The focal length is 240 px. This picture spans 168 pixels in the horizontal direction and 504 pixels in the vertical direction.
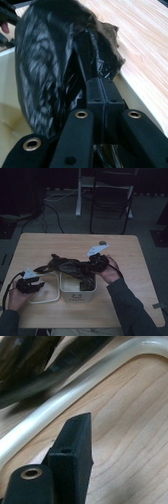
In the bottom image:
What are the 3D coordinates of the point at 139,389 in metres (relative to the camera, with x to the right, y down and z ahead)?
(0.039, -0.021, 0.165)

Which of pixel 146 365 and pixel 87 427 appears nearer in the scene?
pixel 87 427

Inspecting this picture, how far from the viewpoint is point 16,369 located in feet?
0.455

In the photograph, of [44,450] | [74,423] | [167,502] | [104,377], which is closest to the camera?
[74,423]

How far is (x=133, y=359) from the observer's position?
17.9cm

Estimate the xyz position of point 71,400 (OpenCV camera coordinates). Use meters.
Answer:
(-0.008, -0.012, 0.158)

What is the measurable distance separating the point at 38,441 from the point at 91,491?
1.81 inches

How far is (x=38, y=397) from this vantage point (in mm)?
170

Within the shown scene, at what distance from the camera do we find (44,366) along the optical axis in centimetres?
14.8

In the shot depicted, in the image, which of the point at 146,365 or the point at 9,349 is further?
the point at 146,365

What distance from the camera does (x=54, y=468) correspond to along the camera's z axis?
0.076 m

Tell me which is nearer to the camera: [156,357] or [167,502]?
[167,502]

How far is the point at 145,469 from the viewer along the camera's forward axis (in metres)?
0.138

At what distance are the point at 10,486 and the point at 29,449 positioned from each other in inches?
3.34

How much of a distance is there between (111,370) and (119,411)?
0.105 feet

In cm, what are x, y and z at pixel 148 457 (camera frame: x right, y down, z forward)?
(3.9, 2.2, 14.1)

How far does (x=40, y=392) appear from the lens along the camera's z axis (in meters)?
0.172

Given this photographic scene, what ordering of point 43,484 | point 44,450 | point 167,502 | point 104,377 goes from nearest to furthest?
point 43,484 → point 167,502 → point 44,450 → point 104,377

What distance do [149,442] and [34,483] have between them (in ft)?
0.308

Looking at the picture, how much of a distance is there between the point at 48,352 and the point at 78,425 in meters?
0.063

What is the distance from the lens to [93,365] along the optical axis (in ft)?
0.558

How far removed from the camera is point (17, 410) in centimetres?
16.7

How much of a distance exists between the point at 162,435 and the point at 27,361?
9.1cm
